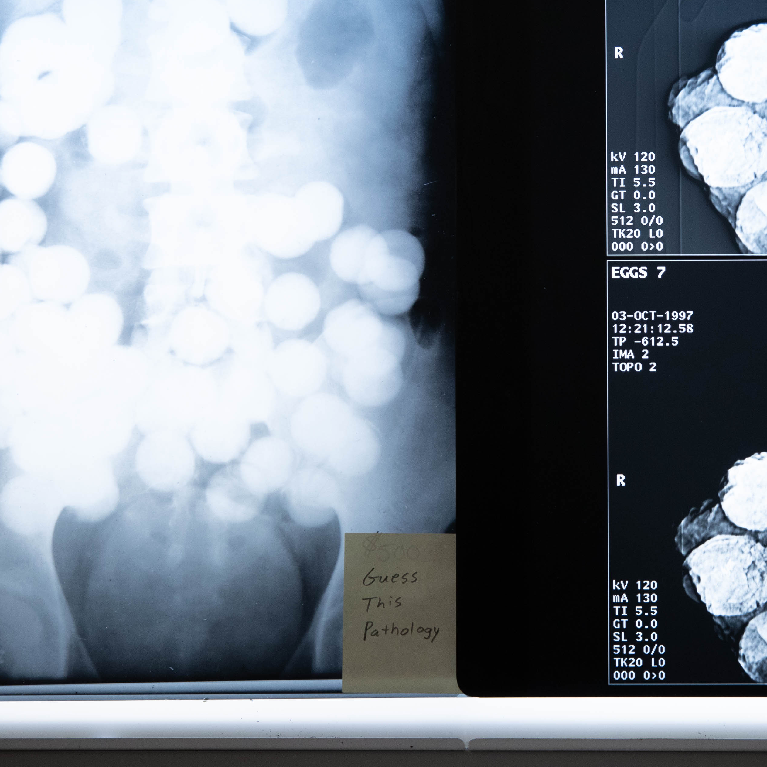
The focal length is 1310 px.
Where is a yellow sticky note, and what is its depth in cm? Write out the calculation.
Pixel: (402, 613)
Edge pixels: (400, 535), (402, 690)
Size in pixels = sqrt((402 - 400)**2 + (690 - 535)**2) = 155 px
Real size ~ 7.6 cm
Depth = focal length * real size / size in pixels = 1310 * 7.6 / 155 = 64.2 cm
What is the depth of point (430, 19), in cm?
64.9
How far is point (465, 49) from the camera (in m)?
0.646
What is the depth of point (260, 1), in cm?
64.9
